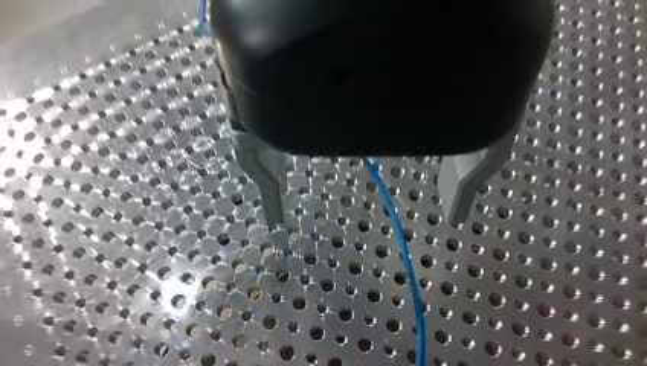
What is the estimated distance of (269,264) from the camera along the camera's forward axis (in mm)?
286

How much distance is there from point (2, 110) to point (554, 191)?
388 millimetres

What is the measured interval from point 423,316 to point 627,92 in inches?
8.76

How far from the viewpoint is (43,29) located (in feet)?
1.199

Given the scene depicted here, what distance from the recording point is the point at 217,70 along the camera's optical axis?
0.345 meters

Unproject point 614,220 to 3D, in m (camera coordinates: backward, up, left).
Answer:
(-0.292, -0.014, -0.179)

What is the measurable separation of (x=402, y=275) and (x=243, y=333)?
0.100 metres

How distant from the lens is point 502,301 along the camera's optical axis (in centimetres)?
27.3

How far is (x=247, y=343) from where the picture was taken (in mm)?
266

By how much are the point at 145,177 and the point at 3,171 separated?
99mm

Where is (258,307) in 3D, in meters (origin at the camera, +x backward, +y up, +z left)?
(-0.275, -0.065, 0.042)

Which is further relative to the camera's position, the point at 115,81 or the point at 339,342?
the point at 115,81

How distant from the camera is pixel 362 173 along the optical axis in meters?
0.309

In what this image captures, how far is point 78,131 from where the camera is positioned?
326mm

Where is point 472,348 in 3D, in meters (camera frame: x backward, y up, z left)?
(-0.263, -0.086, -0.081)

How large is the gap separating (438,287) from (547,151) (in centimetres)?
12.2

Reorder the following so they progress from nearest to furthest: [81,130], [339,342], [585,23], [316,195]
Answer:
[339,342] → [316,195] → [81,130] → [585,23]

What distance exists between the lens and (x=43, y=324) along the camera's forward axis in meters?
0.274

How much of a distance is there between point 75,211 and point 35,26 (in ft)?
0.564

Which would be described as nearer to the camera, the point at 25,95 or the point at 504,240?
the point at 504,240

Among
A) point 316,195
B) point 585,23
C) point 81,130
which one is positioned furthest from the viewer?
point 585,23

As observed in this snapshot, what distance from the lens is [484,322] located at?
0.269 m

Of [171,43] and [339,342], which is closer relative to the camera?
[339,342]
